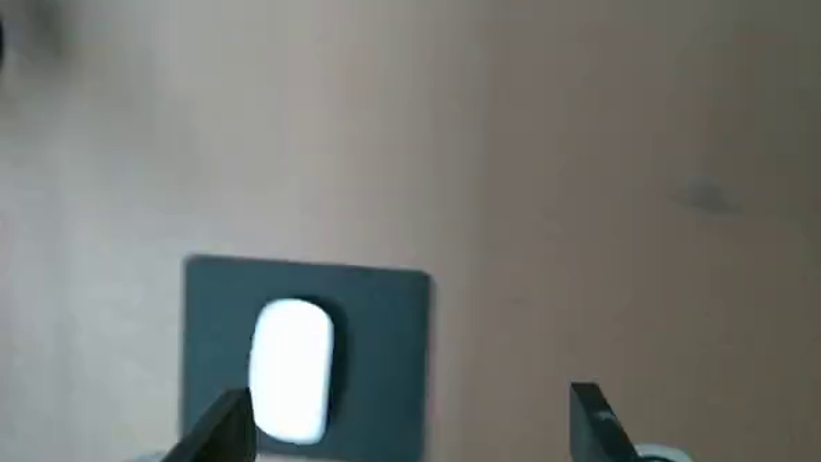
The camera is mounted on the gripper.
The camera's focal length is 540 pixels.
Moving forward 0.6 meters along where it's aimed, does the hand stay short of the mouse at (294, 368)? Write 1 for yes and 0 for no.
0

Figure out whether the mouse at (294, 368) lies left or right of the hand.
Easy: left.

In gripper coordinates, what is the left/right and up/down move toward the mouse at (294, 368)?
The gripper should go 0.111 meters to the left and 0.107 meters down.

